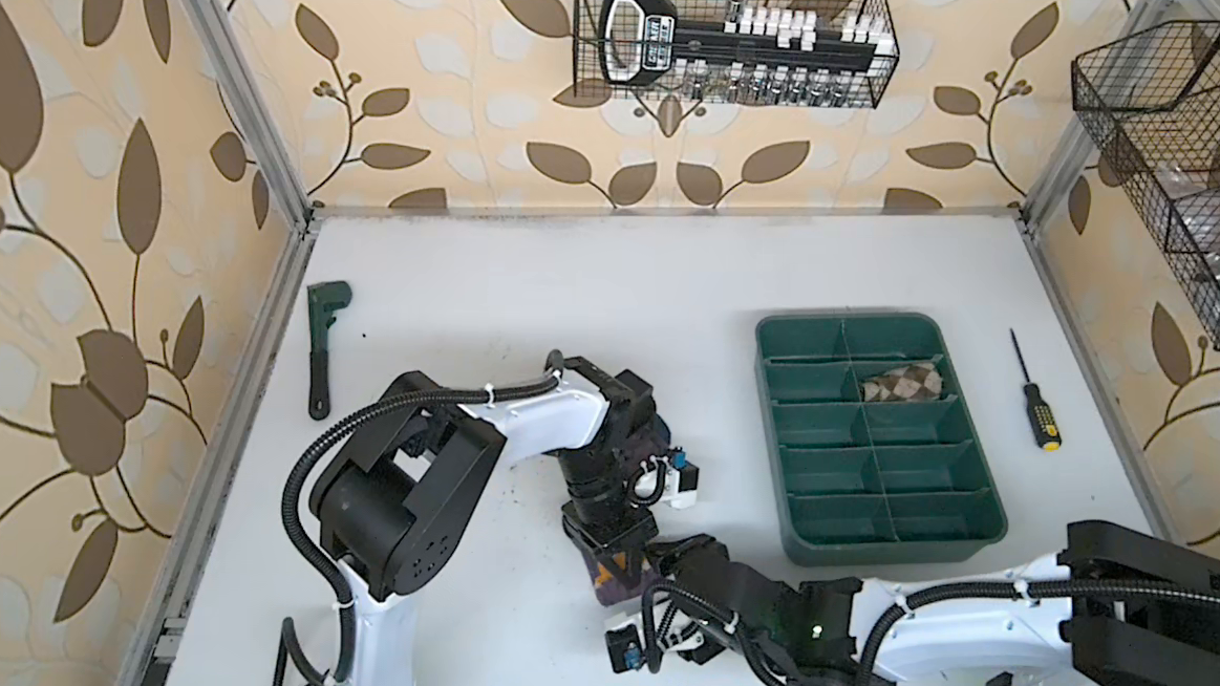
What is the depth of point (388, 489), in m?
0.527
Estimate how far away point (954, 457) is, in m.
0.902
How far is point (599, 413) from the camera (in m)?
0.684
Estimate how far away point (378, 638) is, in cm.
57.0
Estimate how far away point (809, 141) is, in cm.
115.9
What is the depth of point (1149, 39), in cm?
83.6
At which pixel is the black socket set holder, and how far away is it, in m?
(752, 56), 0.844 m
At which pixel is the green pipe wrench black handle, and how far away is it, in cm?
(325, 298), 110.5 cm
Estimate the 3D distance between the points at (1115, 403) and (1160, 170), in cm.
37.6
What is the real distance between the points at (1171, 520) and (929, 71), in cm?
64.6
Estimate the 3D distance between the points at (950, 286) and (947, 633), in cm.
71.0
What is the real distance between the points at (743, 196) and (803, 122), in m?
0.158
